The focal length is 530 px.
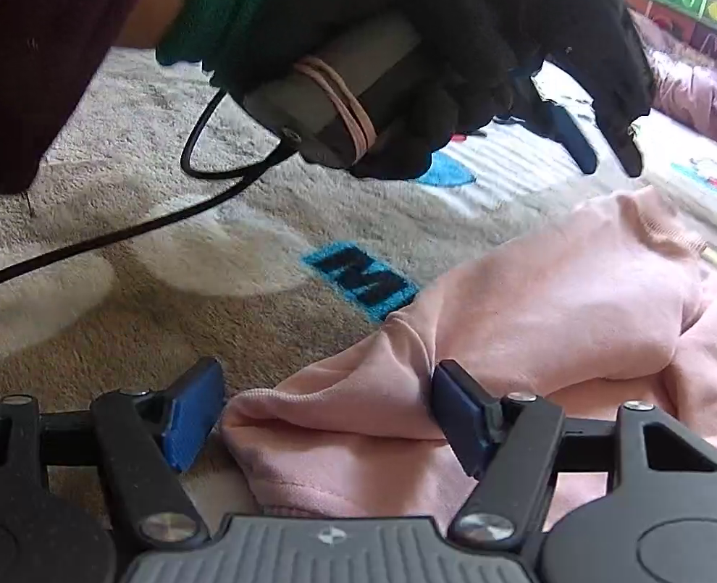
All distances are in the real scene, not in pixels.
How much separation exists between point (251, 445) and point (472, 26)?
15.2 cm

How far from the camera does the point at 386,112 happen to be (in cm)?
17.2

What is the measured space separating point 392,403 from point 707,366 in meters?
0.163

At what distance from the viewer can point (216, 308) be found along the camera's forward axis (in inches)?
7.46

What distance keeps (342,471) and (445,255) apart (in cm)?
14.5

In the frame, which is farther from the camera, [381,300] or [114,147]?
[114,147]

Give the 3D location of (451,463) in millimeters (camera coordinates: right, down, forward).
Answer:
(28, 52, 154)

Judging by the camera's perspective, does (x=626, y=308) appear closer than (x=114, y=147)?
Yes

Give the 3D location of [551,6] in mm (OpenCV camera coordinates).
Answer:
(82, -115, 190)

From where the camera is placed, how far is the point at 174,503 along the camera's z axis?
63 mm

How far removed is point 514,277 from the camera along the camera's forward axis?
21.3cm

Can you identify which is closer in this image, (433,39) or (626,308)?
(433,39)

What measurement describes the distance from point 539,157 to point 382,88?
32.7 cm

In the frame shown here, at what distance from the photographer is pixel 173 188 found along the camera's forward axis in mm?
245

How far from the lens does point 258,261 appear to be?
218 mm

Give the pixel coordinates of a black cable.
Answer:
(45, 262)

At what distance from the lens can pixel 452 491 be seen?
0.482 feet

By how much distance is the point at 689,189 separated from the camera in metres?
0.560
